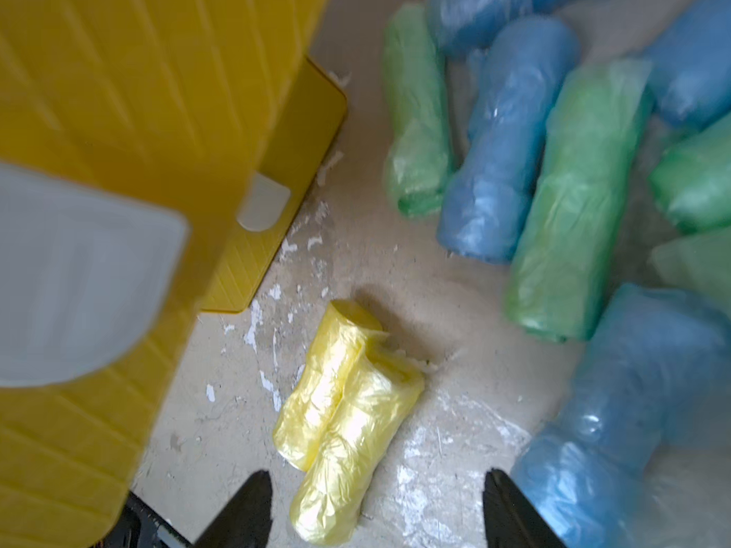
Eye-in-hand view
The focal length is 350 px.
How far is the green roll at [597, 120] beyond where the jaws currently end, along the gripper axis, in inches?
3.7 inches
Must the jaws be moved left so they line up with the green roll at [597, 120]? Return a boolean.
false
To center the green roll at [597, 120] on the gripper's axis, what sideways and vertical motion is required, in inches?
right by 3.5 inches, up by 3.2 inches
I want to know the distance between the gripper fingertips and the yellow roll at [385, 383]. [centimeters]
8.6 centimeters
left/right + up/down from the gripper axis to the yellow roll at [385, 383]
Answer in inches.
right by 0.2 inches, down by 1.3 inches
